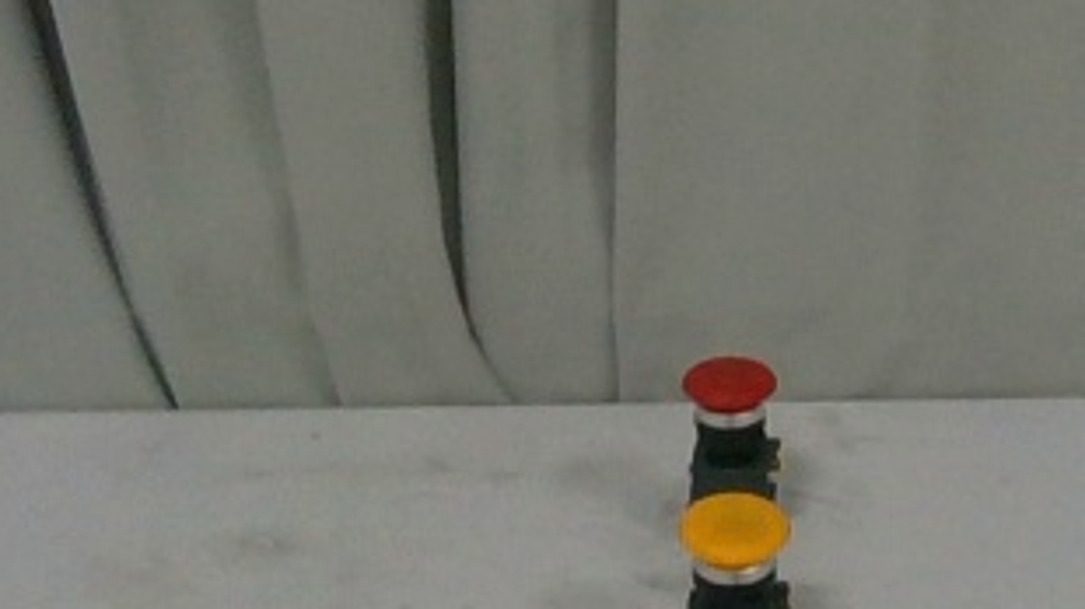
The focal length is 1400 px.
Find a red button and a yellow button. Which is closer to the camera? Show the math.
Red button: at (719, 383), depth: about 56.7 cm
Yellow button: at (736, 530), depth: about 47.3 cm
Depths: 47.3 < 56.7
Answer: yellow button
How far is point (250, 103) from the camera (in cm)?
60.8
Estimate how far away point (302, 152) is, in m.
0.61
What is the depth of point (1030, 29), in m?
0.58
